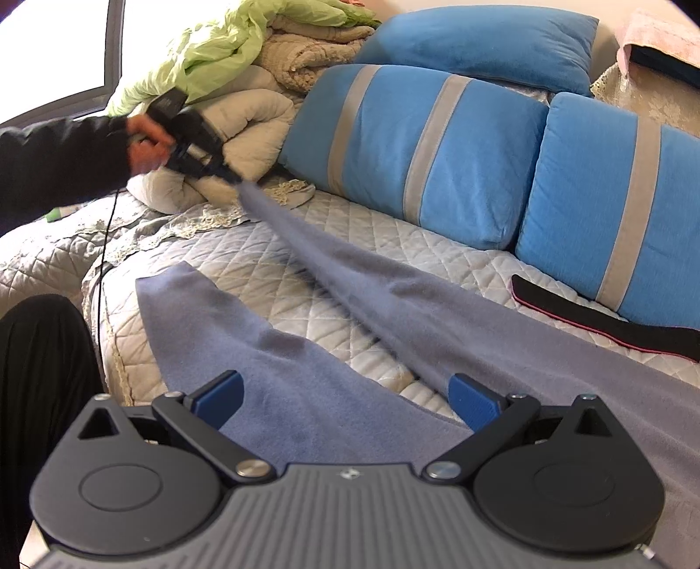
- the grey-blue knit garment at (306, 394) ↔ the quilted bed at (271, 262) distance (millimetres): 276
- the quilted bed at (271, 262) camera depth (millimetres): 477
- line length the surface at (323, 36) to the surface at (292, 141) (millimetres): 387
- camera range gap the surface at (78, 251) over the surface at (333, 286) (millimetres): 130
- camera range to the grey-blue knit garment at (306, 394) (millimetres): 248
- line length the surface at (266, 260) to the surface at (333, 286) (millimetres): 142
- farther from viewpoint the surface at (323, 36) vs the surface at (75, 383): surface at (323, 36)
